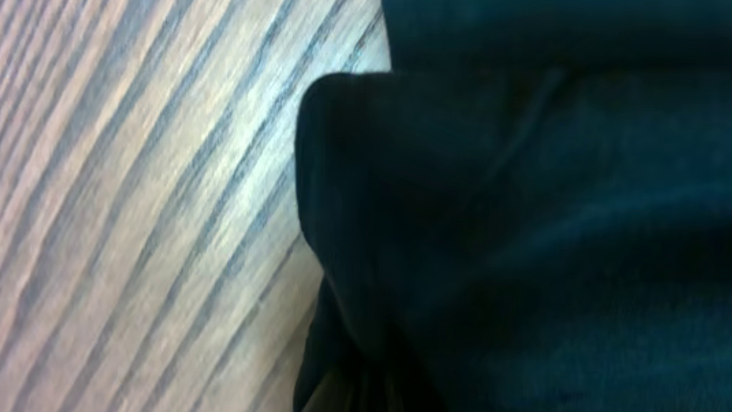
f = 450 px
From the camera, how far is point x=402, y=148? [centimetres] Tell me briefly.
Roughly 8.9 centimeters.
How far into the scene is point x=196, y=189, counting from the camera? [centimetres] Tell me briefly.
Maybe 10.3 centimeters.
How distant is point x=360, y=117 from point x=329, y=281? [centimetres] Tell me briefly.
Around 3.5 centimeters.
Please estimate how far point x=437, y=348 lies from point x=196, y=189. [centimetres] Tell me briefly.
About 6.5 centimeters.
Would point x=307, y=368 be more than 20 centimeters from the camera in this shot? (yes/no)
no
how far is it point x=402, y=148 to point x=442, y=112
[centimetres] Tell me briefly.
Around 1.0 centimeters.
Tell me the distance from the camera to point x=437, y=348. [centimetres] Tell me briefly.
I'd say 9.7 centimeters.
